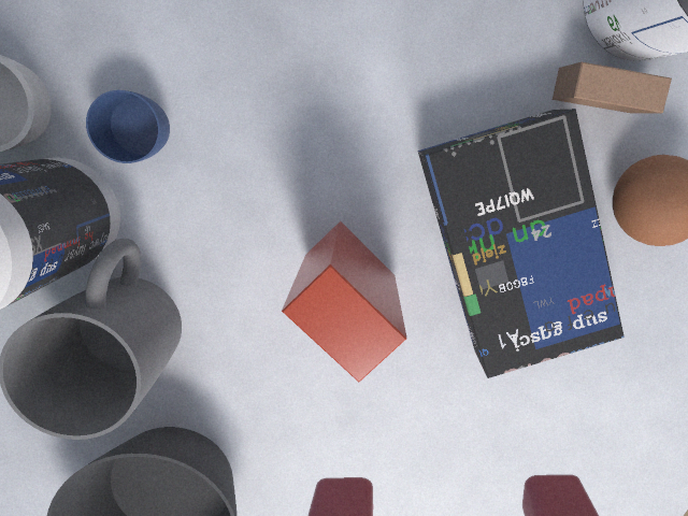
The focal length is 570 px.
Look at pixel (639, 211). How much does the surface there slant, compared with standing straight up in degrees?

Roughly 38 deg

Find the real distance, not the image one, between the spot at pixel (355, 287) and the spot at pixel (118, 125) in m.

Roughly 0.20 m

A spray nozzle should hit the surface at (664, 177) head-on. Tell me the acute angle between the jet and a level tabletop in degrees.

Roughly 47 deg

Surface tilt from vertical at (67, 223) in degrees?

Roughly 0 deg

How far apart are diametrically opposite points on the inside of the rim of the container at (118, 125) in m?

Roughly 0.04 m

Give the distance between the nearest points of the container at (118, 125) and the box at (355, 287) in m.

Roughly 0.11 m

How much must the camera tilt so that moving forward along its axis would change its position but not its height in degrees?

Roughly 76 deg

